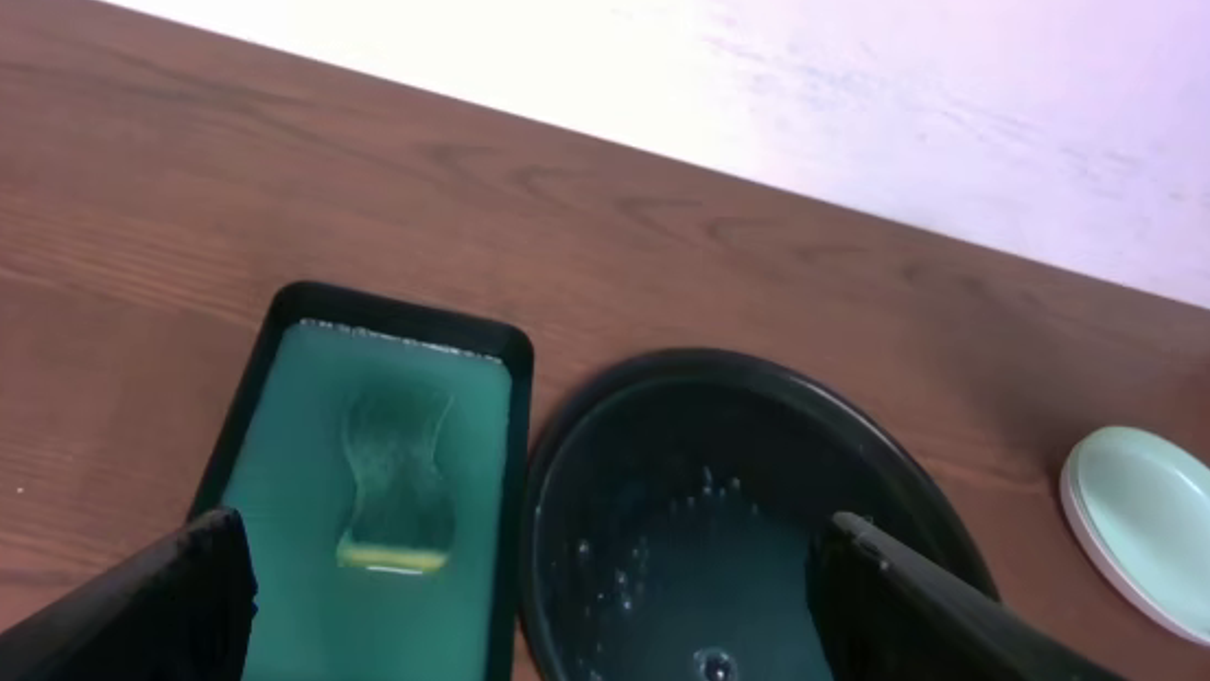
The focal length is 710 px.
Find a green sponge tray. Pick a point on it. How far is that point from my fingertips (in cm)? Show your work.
Where the fingertips would meet: at (525, 548), depth ≈ 9.5 cm
Green sponge tray: at (364, 467), depth ≈ 46.0 cm
Ahead = object depth - fingertip depth = 46.0 - 9.5 = 36.5 cm
Right of the fingertips ≈ -10.8 cm
Down from the fingertips ≈ 7.7 cm
Distance = √(ahead² + right² + down²) = √(36.5² + (-10.8)² + 7.7²) = 38.8 cm
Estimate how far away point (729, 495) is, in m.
0.526
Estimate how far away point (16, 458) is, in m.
0.417
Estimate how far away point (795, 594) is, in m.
0.490
